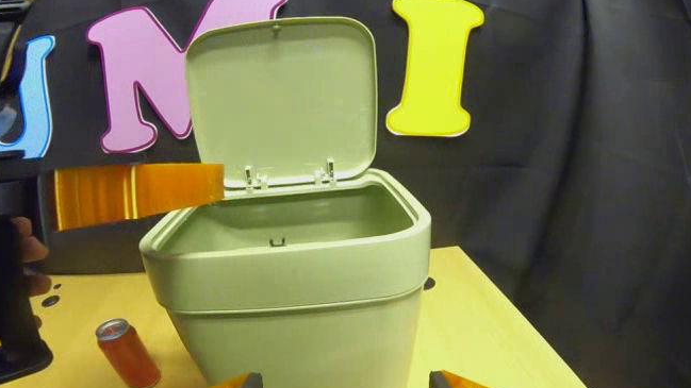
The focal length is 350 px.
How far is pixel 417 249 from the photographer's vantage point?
20.3cm

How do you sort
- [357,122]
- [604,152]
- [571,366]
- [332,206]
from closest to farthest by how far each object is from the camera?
1. [357,122]
2. [332,206]
3. [604,152]
4. [571,366]

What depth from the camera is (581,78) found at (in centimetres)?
55.1

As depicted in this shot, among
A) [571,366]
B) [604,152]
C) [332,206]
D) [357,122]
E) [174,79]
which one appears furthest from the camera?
[571,366]

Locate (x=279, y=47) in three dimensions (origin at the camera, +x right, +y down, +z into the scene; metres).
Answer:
(-0.064, -0.168, 0.309)

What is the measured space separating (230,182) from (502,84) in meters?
0.509

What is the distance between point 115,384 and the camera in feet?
1.162

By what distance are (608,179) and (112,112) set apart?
94.2 cm

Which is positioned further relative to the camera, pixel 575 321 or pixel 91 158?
pixel 575 321

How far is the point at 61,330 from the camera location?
0.463m

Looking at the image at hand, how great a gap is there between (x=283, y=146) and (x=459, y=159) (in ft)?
1.292

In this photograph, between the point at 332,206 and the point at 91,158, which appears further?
the point at 91,158

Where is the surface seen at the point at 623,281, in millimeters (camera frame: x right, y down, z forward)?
(583, 179, 515)

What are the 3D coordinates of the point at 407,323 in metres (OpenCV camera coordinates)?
(0.044, 0.102, 0.220)

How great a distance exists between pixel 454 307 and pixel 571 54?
0.625m

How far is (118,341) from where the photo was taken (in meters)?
0.326

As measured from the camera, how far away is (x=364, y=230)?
0.408 meters

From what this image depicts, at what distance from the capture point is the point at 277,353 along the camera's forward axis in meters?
0.212

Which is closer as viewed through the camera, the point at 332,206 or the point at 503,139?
the point at 332,206

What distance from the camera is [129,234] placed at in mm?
638

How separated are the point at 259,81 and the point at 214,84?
46 mm

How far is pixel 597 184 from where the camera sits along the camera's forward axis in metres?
0.569

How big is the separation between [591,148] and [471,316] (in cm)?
46.4
